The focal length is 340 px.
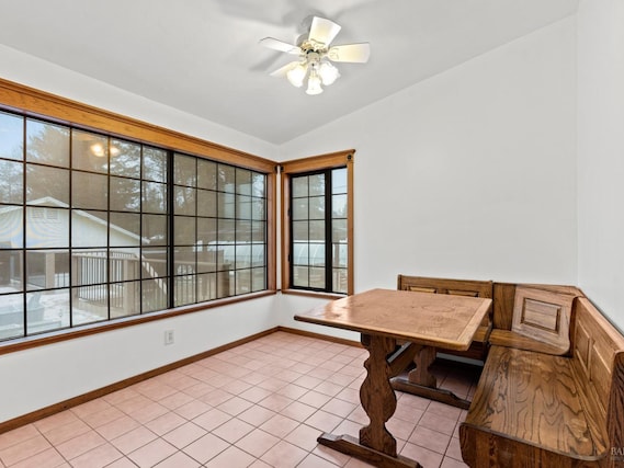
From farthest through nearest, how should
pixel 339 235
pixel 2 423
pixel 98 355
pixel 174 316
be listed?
pixel 339 235, pixel 174 316, pixel 98 355, pixel 2 423

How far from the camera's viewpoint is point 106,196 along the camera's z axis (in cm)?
287

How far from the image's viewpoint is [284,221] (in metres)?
4.67

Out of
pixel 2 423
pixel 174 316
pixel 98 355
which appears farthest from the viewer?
pixel 174 316

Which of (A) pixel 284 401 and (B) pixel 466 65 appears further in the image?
(B) pixel 466 65

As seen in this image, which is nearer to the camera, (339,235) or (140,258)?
(140,258)

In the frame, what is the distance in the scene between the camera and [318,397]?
2.76 meters

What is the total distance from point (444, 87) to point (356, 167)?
119 centimetres

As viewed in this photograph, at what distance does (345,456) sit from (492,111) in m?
3.11

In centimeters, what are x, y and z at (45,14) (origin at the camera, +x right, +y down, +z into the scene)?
(-164, -135, 201)

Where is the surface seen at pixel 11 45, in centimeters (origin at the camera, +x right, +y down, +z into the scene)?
(-202, -127, 218)

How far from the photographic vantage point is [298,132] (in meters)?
4.33

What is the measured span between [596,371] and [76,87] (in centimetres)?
375

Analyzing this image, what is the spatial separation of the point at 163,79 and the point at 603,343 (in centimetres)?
337

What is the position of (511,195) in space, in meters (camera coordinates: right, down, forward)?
(1.79, -0.34, 3.11)

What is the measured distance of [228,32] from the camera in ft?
7.89

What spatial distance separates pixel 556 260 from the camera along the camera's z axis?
294 centimetres

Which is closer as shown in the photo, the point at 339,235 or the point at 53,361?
the point at 53,361

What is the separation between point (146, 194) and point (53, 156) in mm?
792

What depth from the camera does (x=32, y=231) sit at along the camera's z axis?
242 cm

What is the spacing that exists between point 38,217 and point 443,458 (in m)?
3.21

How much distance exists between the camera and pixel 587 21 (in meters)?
2.48

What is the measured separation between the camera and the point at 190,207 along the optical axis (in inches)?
141
